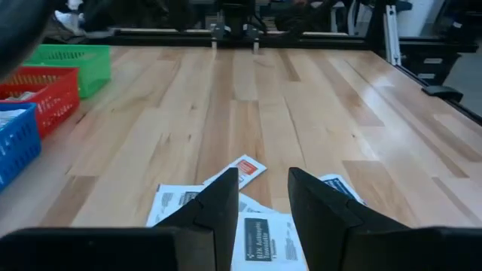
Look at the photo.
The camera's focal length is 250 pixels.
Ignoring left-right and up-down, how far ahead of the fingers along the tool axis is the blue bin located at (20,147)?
approximately 5.1 in
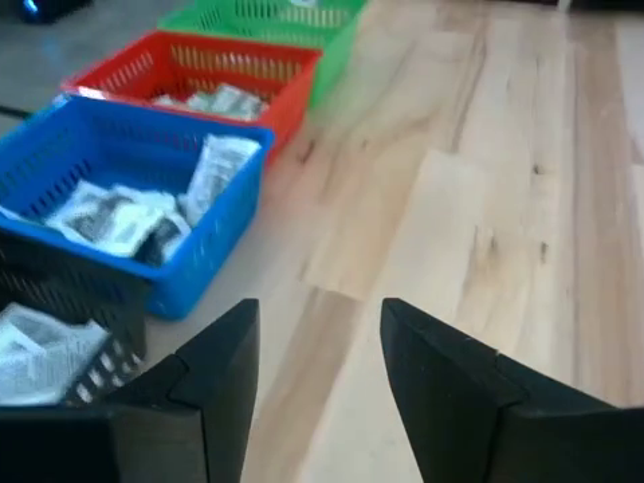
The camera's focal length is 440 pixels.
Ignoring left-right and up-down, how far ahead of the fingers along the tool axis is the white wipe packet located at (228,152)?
approximately 6.1 in
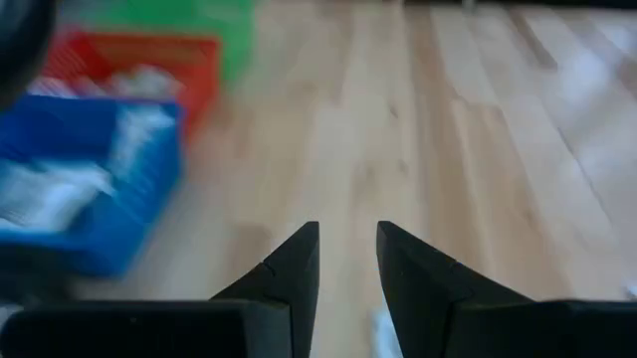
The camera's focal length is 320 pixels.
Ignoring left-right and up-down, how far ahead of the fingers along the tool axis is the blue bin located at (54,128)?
approximately 5.6 in
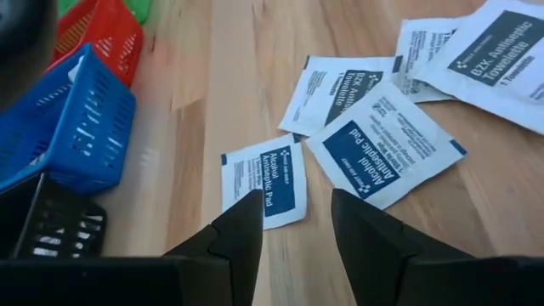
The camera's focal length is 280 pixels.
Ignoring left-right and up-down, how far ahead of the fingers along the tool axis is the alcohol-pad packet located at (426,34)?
approximately 2.1 in
